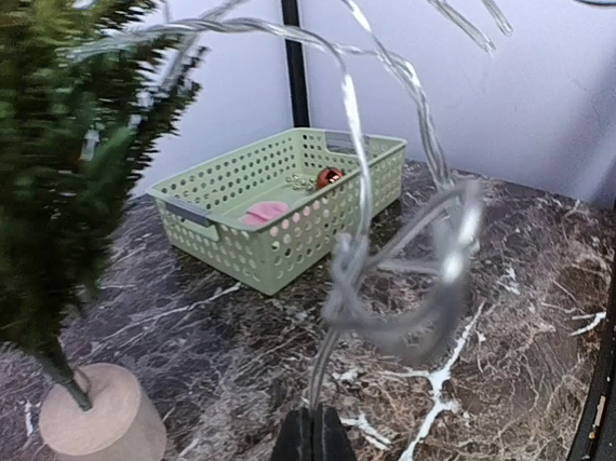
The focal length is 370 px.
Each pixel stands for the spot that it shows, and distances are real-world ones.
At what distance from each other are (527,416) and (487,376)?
0.149 ft

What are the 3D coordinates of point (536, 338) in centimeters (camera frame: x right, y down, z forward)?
(19.0, 9.0, 26.0)

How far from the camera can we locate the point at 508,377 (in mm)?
233

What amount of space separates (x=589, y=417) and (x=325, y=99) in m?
0.824

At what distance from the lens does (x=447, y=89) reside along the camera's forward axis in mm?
633

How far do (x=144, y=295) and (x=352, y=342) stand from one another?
0.228m

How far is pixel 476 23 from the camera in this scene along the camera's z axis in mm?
533

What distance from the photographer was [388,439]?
208mm

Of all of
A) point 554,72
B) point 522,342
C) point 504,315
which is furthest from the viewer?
point 554,72

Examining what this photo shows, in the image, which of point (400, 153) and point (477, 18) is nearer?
point (400, 153)

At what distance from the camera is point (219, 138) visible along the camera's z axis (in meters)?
0.774

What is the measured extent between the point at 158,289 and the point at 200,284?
0.159ft

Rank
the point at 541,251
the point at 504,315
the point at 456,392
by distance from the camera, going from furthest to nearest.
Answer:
the point at 541,251
the point at 504,315
the point at 456,392

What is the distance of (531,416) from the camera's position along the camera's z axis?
0.200m

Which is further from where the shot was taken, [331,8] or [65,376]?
[331,8]

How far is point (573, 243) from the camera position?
1.210 ft

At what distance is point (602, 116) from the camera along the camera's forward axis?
44.5 cm

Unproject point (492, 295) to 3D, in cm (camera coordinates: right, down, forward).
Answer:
(17.4, 6.1, 31.7)

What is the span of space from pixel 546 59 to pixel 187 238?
1.988 feet

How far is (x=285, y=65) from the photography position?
33.28 inches

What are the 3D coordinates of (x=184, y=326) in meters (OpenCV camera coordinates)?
(-0.114, 0.089, 0.324)

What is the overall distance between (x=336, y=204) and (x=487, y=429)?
26.2 cm

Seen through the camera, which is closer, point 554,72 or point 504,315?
point 504,315
